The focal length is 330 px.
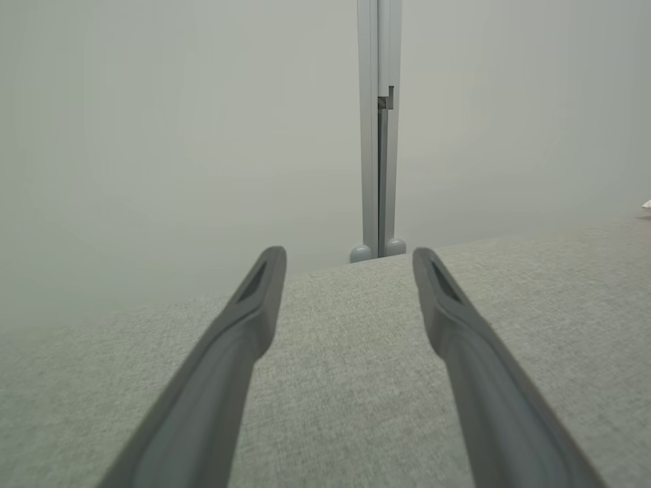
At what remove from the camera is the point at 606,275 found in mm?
225

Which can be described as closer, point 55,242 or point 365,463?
point 365,463

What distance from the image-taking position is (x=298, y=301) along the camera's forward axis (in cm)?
24.7

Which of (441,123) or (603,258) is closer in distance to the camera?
(603,258)

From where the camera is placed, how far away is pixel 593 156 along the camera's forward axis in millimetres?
643

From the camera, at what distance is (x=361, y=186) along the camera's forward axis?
21.48 inches

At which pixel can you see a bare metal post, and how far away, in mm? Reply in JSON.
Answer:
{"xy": [379, 135], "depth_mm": 523}

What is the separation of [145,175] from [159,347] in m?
0.314

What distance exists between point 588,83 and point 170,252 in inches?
31.53

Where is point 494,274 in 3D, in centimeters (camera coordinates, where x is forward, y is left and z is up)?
(24.9, -13.2, -2.4)

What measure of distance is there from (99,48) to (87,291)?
1.059 ft

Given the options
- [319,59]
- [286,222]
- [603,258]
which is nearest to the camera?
[603,258]

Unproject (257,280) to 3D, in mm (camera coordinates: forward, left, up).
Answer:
(93, 18, -10)

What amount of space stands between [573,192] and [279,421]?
0.790m

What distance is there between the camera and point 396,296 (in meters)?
0.234

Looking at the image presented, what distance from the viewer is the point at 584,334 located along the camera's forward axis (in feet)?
0.563

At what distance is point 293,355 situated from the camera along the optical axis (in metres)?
0.190

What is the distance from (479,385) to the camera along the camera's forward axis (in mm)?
61
